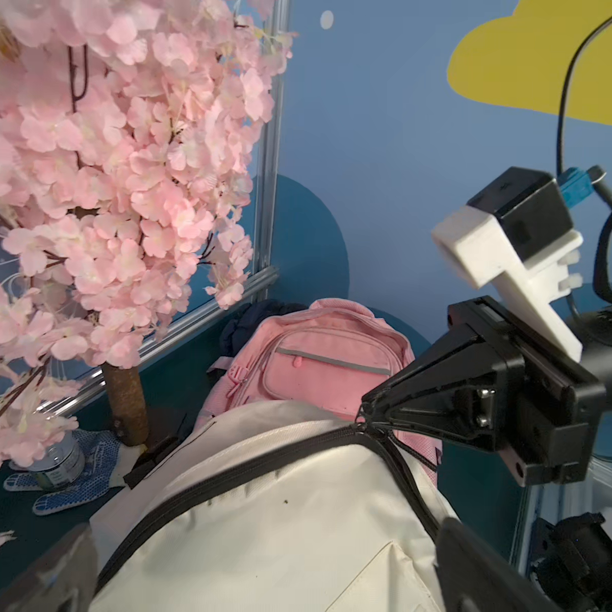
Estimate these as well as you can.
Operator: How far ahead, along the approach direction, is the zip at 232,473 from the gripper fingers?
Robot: About 90 mm.
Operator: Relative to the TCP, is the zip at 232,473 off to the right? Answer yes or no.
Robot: No.
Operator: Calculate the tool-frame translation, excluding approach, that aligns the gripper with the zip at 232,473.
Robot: Left by 21 mm, down by 88 mm.
